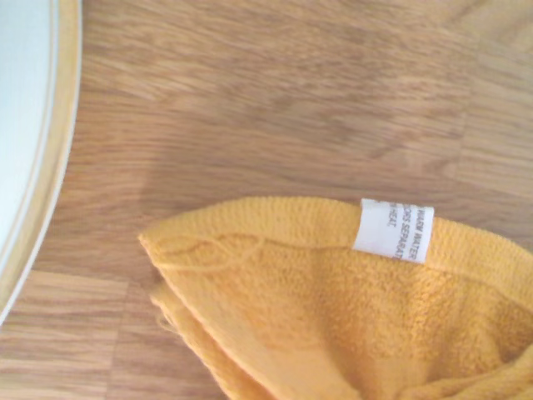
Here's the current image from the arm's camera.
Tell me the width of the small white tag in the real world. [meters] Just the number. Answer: 0.022
